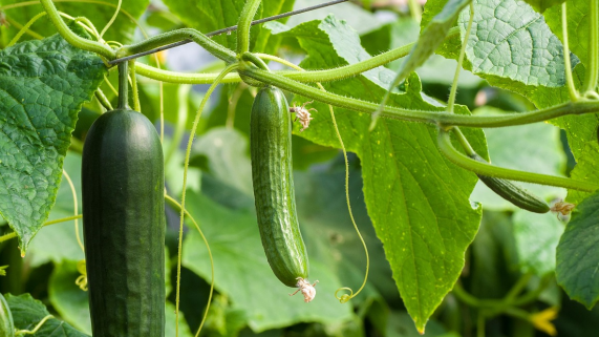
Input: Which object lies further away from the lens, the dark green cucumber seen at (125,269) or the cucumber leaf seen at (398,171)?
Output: the cucumber leaf
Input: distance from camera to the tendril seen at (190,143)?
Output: 537 mm
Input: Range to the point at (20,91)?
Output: 525 mm
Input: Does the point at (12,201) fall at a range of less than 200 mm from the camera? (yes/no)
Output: no
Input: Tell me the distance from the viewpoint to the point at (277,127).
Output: 531 mm
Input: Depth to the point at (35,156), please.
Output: 508 mm
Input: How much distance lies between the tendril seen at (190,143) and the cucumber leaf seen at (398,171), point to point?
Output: 176 mm
